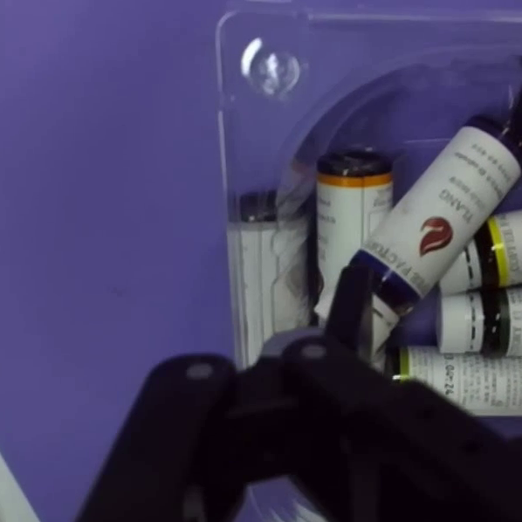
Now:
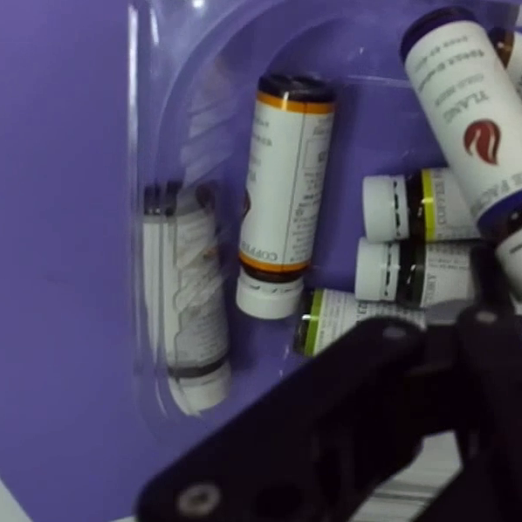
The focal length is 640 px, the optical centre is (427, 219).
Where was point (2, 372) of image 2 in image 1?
[52, 391]
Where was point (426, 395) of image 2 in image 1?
on the gripper
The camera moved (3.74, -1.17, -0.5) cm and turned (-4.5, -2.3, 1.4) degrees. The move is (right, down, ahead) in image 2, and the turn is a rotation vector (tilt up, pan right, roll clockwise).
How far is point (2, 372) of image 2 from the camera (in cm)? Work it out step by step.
Same point in image 1: (52, 391)
Lens distortion: small
With the camera's turn undone = (52, 391) rotated by (4.5, 2.3, -1.4) degrees = (96, 343)
Parallax in x = 96 - 2 = 94 px
Pixels from centre = 96 - 427 = -331 px
Depth = (focal length × move right - pixels from centre × move ahead) / parallax = (640 × 3.74 - (-331) × (-0.5)) / 94 = (2393.6 - 165.5) / 94 = 2228.1 / 94 = 23.7 cm
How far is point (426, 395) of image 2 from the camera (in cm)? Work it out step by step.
Same point in image 1: it moves with the camera, so can't triangulate
Depth ≈ 11.9 cm
